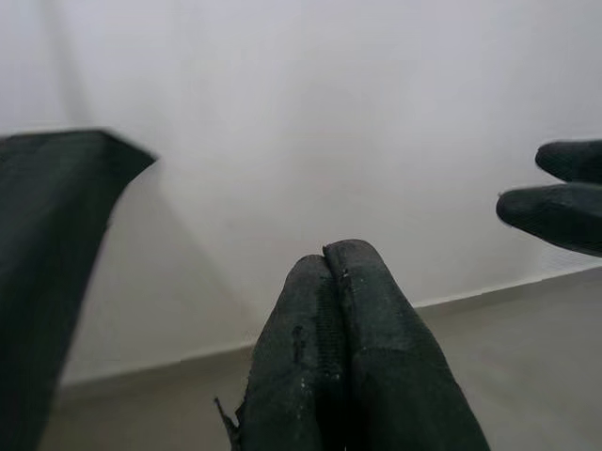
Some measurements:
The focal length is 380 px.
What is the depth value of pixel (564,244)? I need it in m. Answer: 0.185 m
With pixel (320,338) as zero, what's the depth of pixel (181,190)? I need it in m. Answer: 0.720 m
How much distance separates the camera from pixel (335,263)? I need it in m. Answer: 0.080 m
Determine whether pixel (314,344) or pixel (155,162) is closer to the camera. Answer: Pixel (314,344)
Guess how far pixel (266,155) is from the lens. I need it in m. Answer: 0.796 m
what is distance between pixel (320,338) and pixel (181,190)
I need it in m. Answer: 0.769 m
